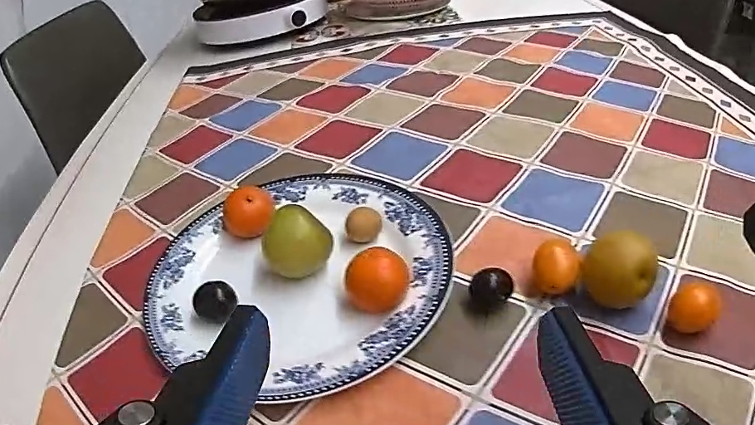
Q1. For a narrow frame that holds only half the photo, right or left, which half should go in so the yellow pear at pixel (619, 269) is included?
A1. right

Q2. To push the yellow pear at pixel (619, 269) away from the dark plum, should I put my hand on the left or right side of the yellow pear at pixel (619, 269), as seen from the camera?
A2. left

Q3. To separate the dark plum from the green pear at pixel (295, 241) by inserting the gripper between them, on which side of the green pear at pixel (295, 241) does it enter in the image, left or right?
A3. right

